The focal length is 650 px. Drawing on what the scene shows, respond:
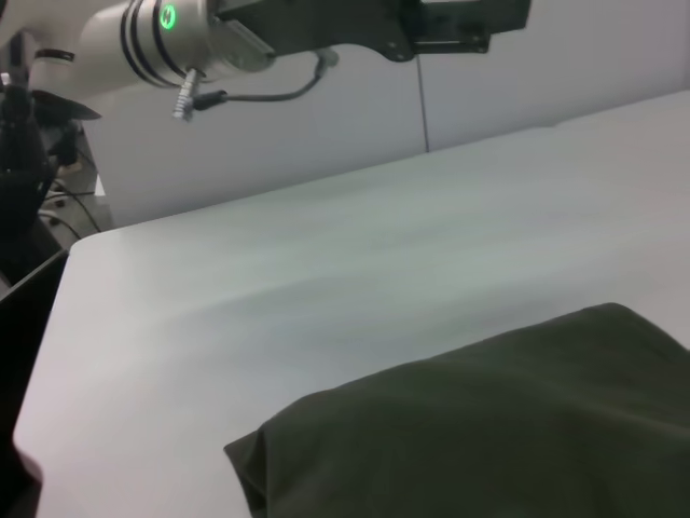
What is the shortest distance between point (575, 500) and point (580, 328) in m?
0.140

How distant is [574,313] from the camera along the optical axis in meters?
0.403

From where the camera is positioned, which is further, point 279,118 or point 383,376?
point 279,118

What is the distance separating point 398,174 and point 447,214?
0.162 metres

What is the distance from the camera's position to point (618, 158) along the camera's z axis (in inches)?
26.60

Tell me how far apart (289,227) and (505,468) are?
0.403 meters

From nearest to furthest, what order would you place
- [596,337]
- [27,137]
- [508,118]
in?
[596,337]
[508,118]
[27,137]

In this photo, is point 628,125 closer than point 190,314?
No

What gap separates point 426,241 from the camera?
55.8cm

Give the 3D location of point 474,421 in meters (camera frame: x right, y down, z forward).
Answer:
(0.061, 0.079, 0.322)

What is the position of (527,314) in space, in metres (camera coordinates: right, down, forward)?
(0.111, 0.034, 0.414)

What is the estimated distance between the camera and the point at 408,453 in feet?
0.995

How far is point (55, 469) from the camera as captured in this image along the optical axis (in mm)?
351

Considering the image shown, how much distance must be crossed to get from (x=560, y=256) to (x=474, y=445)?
8.73 inches

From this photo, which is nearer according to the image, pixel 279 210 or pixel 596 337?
pixel 596 337

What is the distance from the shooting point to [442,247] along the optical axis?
1.764 ft

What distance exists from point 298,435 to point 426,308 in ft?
0.504

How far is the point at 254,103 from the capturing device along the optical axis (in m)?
0.776

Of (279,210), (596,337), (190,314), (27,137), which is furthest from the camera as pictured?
(27,137)

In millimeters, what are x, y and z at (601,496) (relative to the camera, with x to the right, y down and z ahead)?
(101, 95, 267)

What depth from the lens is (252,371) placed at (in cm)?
41.0

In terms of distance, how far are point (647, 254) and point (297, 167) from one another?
462mm

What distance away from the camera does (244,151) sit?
0.793 metres
